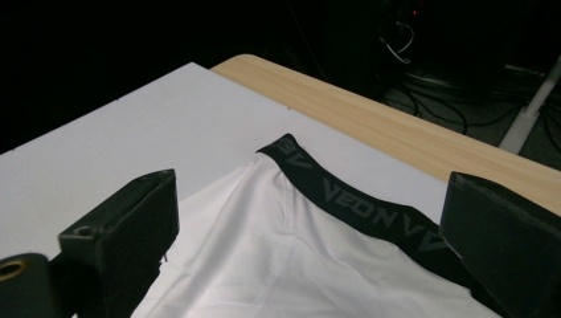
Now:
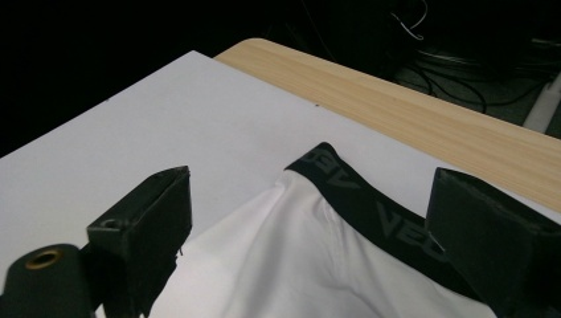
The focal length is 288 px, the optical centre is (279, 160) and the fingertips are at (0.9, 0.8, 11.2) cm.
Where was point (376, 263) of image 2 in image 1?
[317, 218]
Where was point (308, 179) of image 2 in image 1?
[272, 158]
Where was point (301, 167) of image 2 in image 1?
[267, 150]
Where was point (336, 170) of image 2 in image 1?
[294, 153]
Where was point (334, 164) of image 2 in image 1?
[292, 149]
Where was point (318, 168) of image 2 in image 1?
[280, 151]
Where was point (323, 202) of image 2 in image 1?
[281, 175]
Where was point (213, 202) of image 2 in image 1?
[198, 175]
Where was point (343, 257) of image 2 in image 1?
[292, 213]
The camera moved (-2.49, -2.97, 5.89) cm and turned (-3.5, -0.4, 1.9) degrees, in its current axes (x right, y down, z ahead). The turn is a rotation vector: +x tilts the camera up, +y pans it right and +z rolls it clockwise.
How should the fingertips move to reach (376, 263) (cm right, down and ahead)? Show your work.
Same point in image 1: (317, 218)
Lens distortion: small
Corrected for the turn = (317, 218) rotated by (3.5, 0.4, -1.9) degrees = (320, 199)
Parallax in y = 199 - 263 = -64 px
Pixels from centre = 199 - 160 = 39 px
Depth = (focal length * move down - pixels from centre * move ahead) / parallax = (288 * (-2.97) - 39 * 5.89) / (-64) = (-855.36 - 229.71) / (-64) = -1085.07 / (-64) = 17.0 cm
Right of the camera = (x - centre x) * depth / focal length = (376 - 279) * 17.0 / 288 = 5.7 cm
Down from the camera = (y - centre y) * depth / focal length = (263 - 160) * 17.0 / 288 = 6.1 cm
Offset = (right, down, depth) - fingertips = (5.7, 6.1, 17.0) - (0.9, 0.8, 11.2) = (4.8, 5.3, 5.8) cm
Between the fingers? no
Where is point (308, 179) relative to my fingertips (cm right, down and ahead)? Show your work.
Same point in image 1: (272, 158)
Lens distortion: small
Corrected for the turn = (272, 158) rotated by (3.5, 0.4, -1.9) degrees = (274, 141)
Parallax in y = 141 - 179 = -38 px
Pixels from centre = 141 - 160 = -19 px
Depth = (focal length * move down - pixels from centre * move ahead) / parallax = (288 * (-2.97) - (-19) * 5.89) / (-38) = (-855.36 - (-111.91)) / (-38) = -743.45 / (-38) = 19.6 cm
Right of the camera = (x - centre x) * depth / focal length = (308 - 279) * 19.6 / 288 = 2.0 cm
Down from the camera = (y - centre y) * depth / focal length = (179 - 160) * 19.6 / 288 = 1.3 cm
Offset = (right, down, depth) - fingertips = (2.0, 1.3, 19.6) - (0.9, 0.8, 11.2) = (1.1, 0.5, 8.4) cm
Between the fingers? no
